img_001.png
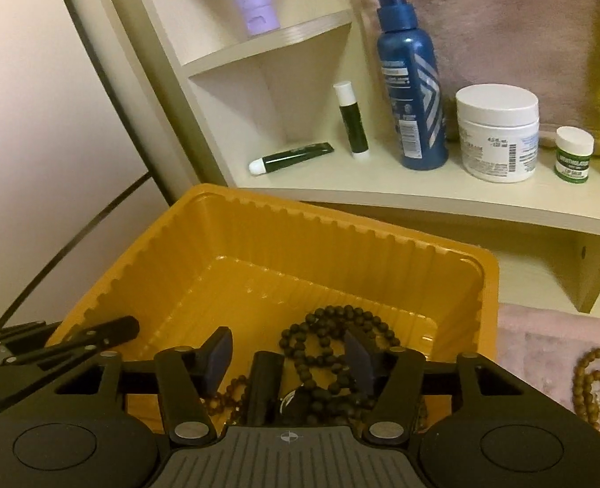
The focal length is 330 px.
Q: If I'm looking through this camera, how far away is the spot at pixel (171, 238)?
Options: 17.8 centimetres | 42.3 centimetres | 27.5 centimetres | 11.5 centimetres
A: 27.5 centimetres
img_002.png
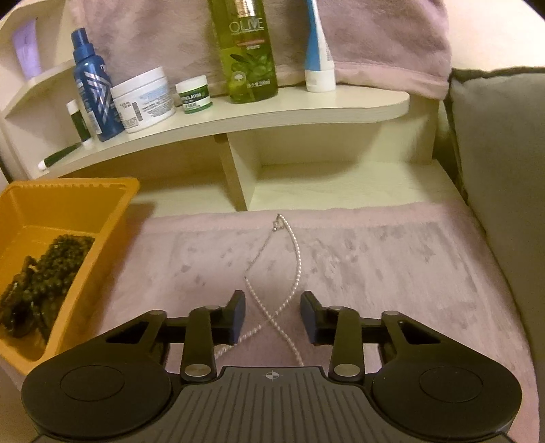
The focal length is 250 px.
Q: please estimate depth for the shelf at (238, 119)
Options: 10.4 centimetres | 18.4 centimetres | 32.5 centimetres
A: 18.4 centimetres
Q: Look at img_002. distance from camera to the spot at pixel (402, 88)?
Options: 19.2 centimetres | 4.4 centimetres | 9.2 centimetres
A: 19.2 centimetres
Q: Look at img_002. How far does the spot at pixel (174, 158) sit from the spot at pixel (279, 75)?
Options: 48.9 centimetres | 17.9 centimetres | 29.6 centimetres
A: 17.9 centimetres
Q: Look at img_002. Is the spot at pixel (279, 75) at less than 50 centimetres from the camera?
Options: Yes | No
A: Yes
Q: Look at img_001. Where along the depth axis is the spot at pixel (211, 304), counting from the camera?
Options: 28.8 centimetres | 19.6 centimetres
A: 28.8 centimetres
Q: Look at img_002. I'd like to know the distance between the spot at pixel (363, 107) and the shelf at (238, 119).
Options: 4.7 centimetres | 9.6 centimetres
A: 9.6 centimetres
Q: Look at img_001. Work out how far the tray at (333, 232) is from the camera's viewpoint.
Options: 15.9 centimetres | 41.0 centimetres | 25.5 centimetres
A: 25.5 centimetres
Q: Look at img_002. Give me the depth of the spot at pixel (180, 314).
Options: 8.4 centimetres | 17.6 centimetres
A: 17.6 centimetres
